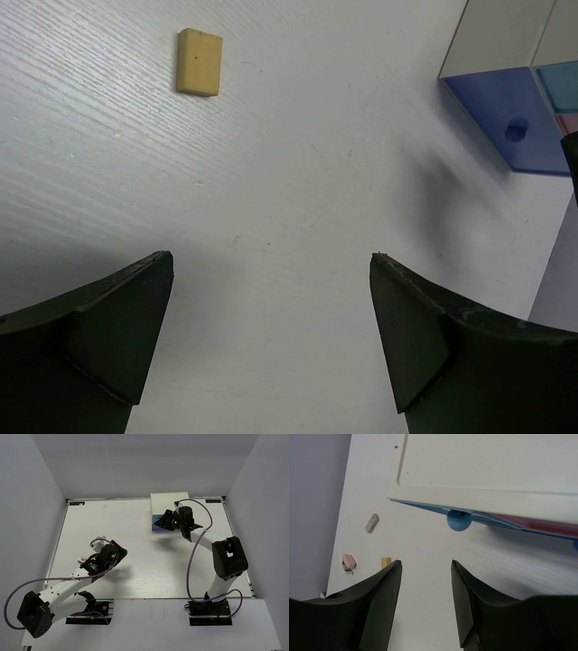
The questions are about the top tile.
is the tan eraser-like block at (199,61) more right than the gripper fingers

nope

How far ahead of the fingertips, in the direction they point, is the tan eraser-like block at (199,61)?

11.2 cm

